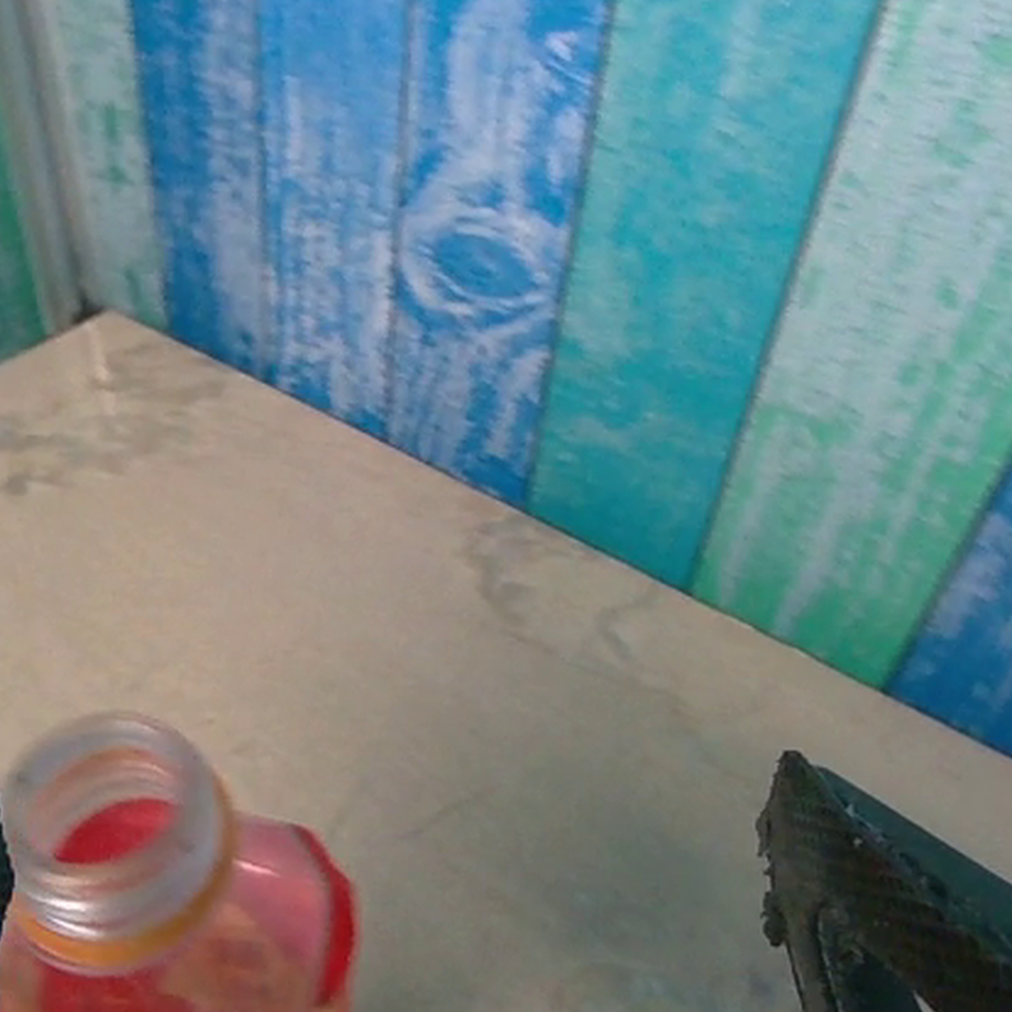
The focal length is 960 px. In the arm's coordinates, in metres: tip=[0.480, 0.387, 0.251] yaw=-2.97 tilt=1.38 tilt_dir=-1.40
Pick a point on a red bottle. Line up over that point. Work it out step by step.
Red bottle: at (177, 942)
Where the gripper would land: below the image
Gap right in the image: about -0.026 m
Gap up in the image: about 0.004 m
Image right, in the arm's axes = (cos(yaw), sin(yaw)) = (cos(-2.97), sin(-2.97)) = (-0.985, -0.171)
Image up, in the arm's axes = (-sin(yaw), cos(yaw)) = (0.171, -0.985)
Move = gap right * image right + gap up * image up = -0.026 * (-0.985, -0.171) + 0.004 * (0.171, -0.985) = (0.026, 0.001) m
Target = tip + move = (0.480, 0.387) + (0.026, 0.001) = (0.506, 0.388) m
Distance to move = sqrt(0.026^2 + 0.001^2) = 0.026 m
Already lined up (within 0.02 m)? 0.026 >= 0.02, so no
